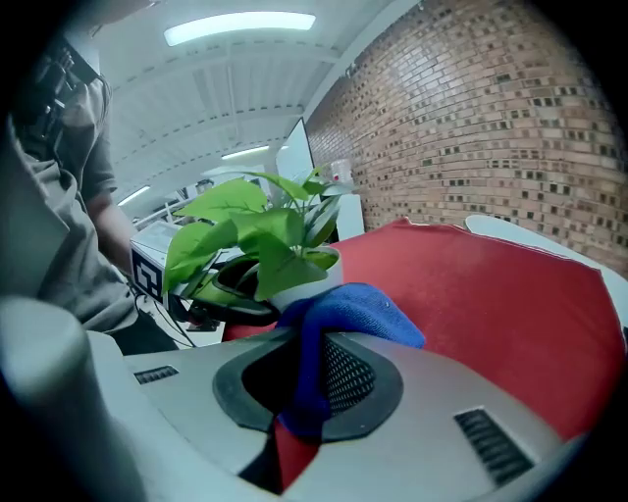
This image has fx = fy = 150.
What distance is there between the point at x=338, y=125 and the point at x=378, y=233? Measure in cm. Leave out the unit.
292
What distance is there between the point at x=421, y=187 and the point at x=362, y=229? Measure in cm. Leave out the unit.
127
What distance is there between the point at x=234, y=145 and the point at x=195, y=167? Measure in cm. Leave out the unit.
171
Looking at this photo, what's the depth of the point at x=370, y=131? Measure in cm. Leave out the unit.
173
What's the range from the camera to the point at x=378, y=233? Measure in cm. Leave out the unit.
54
What depth does the camera see the point at x=421, y=187 at? Measure in cm. Leave out the unit.
140
